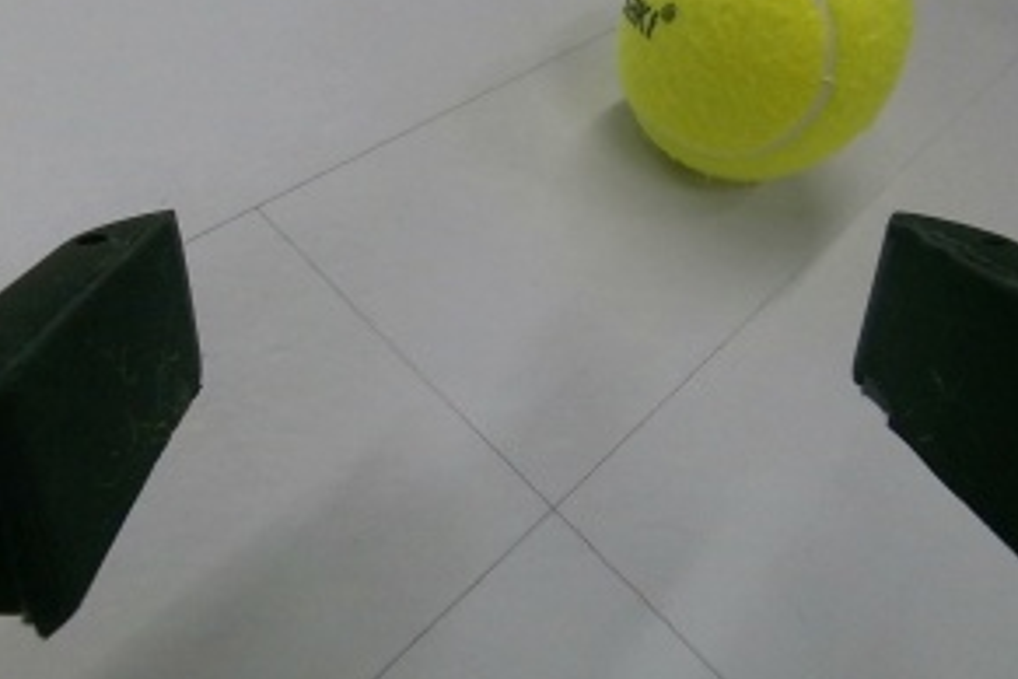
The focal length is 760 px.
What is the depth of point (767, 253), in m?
0.186
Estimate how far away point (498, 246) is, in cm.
17.2
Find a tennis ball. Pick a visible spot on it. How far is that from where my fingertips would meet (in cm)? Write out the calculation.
Where the fingertips would meet: at (512, 282), depth ≈ 10.8 cm
Tennis ball: at (764, 33), depth ≈ 15.5 cm
Forward = object depth - fingertip depth = 15.5 - 10.8 = 4.7 cm
Right of the fingertips ≈ 5.4 cm
Down from the fingertips ≈ -5.3 cm
Distance = √(forward² + right² + down²) = √(4.7² + 5.4² + (-5.3)²) = 8.9 cm
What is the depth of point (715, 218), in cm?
19.1
